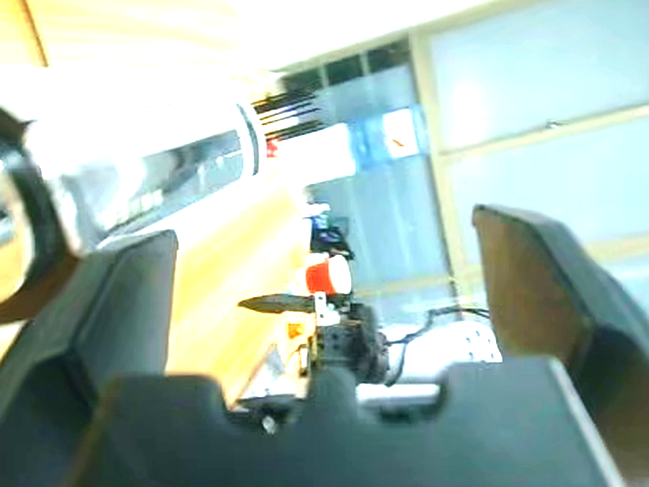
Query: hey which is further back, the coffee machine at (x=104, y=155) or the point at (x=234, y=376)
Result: Looks like the point at (x=234, y=376).
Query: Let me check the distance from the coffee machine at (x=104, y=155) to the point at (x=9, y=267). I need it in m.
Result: approx 0.05 meters
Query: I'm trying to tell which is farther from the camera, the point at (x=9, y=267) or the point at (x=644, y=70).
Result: I'd go with the point at (x=644, y=70).
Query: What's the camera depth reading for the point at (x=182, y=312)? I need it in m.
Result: The depth is 0.60 meters.
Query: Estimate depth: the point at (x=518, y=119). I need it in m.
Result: The camera is 2.30 meters from the point at (x=518, y=119).
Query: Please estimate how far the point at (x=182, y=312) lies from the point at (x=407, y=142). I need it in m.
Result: 2.01 meters or so.
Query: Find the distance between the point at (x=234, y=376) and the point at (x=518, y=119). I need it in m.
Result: They're about 2.04 meters apart.
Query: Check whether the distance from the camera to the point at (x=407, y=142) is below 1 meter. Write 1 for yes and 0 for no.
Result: 0
